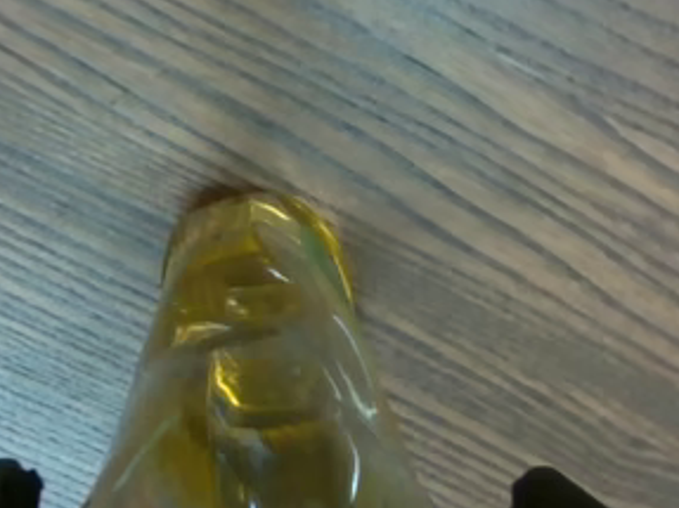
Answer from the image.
From the viewpoint of this photo, the surface at (88,176) is eighteen centimetres away.
A string stretched from the surface at (436,239) to the surface at (88,176) would measure nine centimetres.
The camera is separated from the surface at (5,258) by nineteen centimetres.
The distance of the surface at (436,357) from the surface at (431,476) is about four centimetres.
Looking through the camera, the surface at (299,57) is about eighteen centimetres away.
